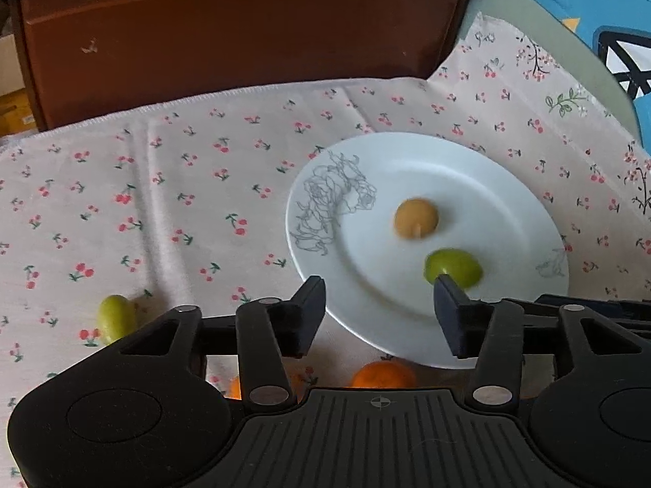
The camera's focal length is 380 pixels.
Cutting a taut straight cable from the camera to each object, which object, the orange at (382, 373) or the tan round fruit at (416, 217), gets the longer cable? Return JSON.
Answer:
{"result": "the tan round fruit"}
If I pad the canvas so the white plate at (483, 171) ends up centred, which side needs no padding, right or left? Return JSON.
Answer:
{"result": "left"}
